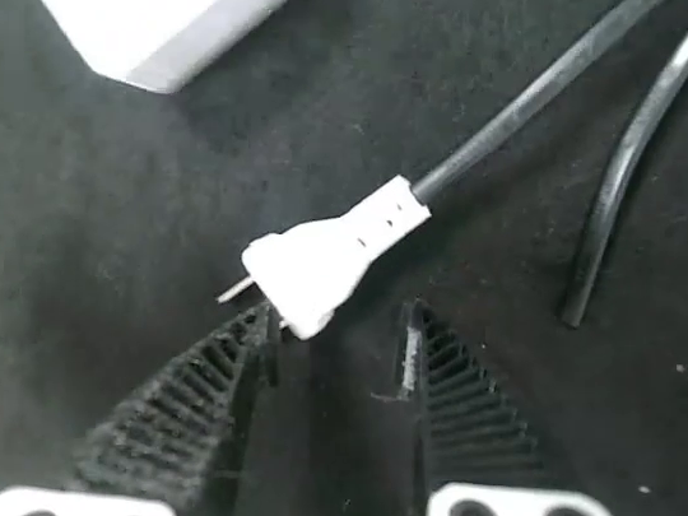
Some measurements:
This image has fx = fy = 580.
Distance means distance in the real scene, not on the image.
Operator: dist point [23, 242] to point [245, 219]? No need to be exact.
Robot: They're about 59 millimetres apart.
Operator: how far point [403, 229] from point [198, 32]
No need to be exact.
Robot: It's about 55 millimetres.
Operator: Which has the larger depth value, point [23, 242] or point [198, 32]?
Robot: Point [23, 242] is the more distant one.
Operator: How far from the camera would you say point [403, 229] is? No need to be exact.
Robot: It's 117 millimetres away.
Operator: Point [407, 240] — depth? No need to be exact.
Robot: Roughly 129 millimetres from the viewpoint.
